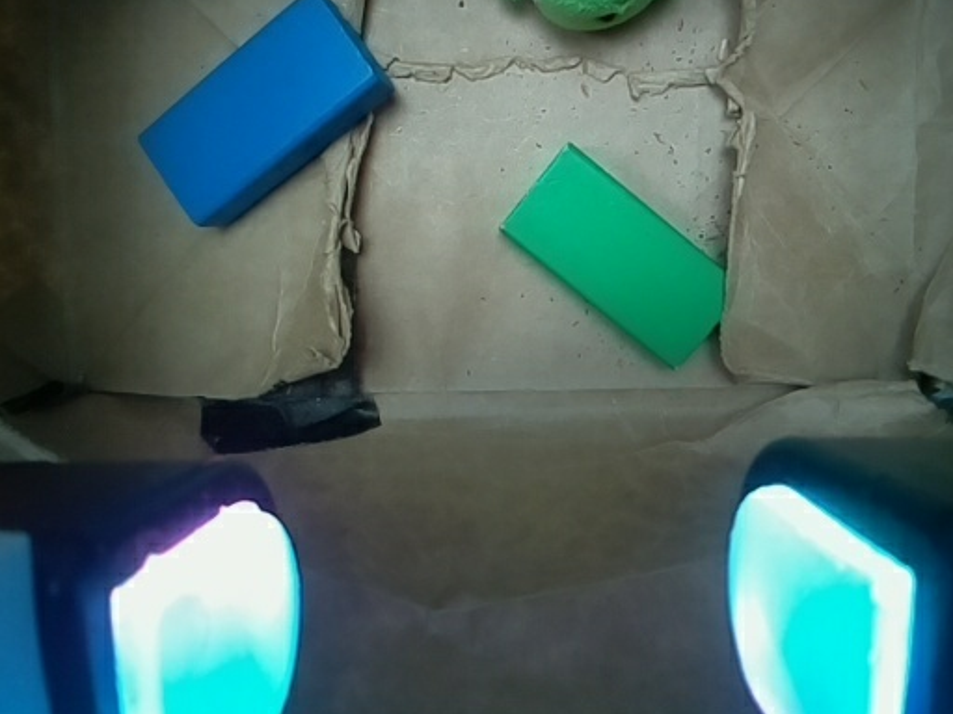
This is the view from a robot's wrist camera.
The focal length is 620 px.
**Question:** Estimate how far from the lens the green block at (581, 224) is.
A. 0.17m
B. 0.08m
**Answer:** A. 0.17m

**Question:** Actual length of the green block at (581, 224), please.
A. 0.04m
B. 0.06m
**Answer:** B. 0.06m

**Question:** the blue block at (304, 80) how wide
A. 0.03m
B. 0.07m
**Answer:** A. 0.03m

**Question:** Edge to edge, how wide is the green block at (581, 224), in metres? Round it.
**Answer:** 0.03m.

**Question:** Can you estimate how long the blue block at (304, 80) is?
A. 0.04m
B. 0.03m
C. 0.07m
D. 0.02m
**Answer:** C. 0.07m

